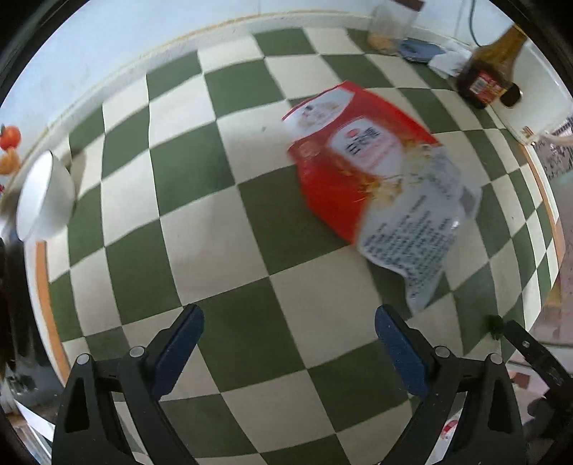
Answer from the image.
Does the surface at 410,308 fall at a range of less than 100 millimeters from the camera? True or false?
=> False.
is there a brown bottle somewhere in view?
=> yes, there's a brown bottle near the top right.
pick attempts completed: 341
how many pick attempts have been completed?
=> 341 pick attempts
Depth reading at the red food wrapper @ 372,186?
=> ~161 millimeters.
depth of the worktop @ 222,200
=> ~177 millimeters.
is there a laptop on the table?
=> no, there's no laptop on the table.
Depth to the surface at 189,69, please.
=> ~208 millimeters.
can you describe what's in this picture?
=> a crinkled red and silver wrapper lies on a green and white checkered surface, with dark gripper fingers at the bottom, a white cup-like object on the left and a brown bottle at the top right.
